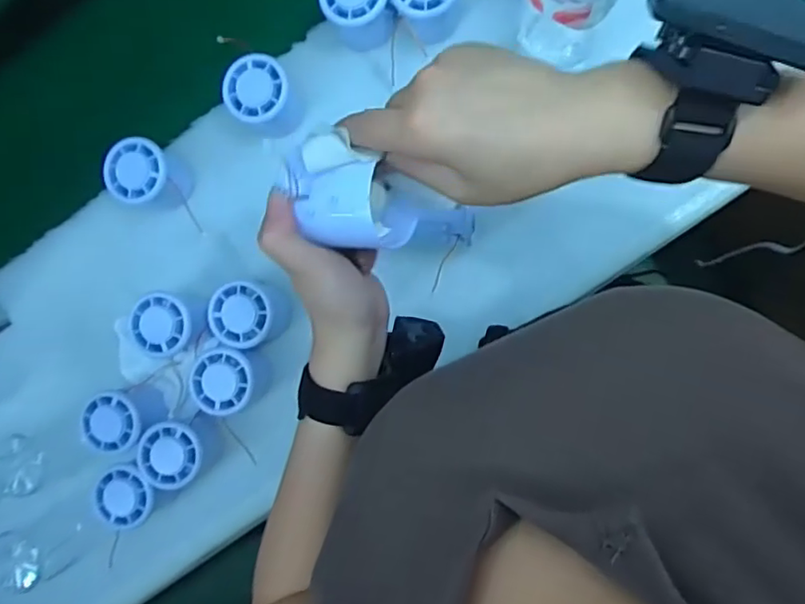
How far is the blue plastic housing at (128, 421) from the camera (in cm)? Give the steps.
Edge pixels: (81, 418), (166, 418)
Physical size ≈ 7.5 cm
Apparent size = 166 - 81 = 85 px
Focal length ≈ 600 px
Depth = focal length · physical size / apparent size = 600 · 7.5 / 85 = 52.9 cm
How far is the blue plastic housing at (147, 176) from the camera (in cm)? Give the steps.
Edge pixels: (102, 172), (192, 172)
Physical size ≈ 8.1 cm
Apparent size = 192 - 102 = 90 px
Depth = focal length · physical size / apparent size = 600 · 8.1 / 90 = 54.0 cm
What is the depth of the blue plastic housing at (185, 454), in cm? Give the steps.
Edge pixels: (136, 452), (222, 452)
Physical size ≈ 7.5 cm
Apparent size = 222 - 136 = 86 px
Depth = focal length · physical size / apparent size = 600 · 7.5 / 86 = 52.3 cm
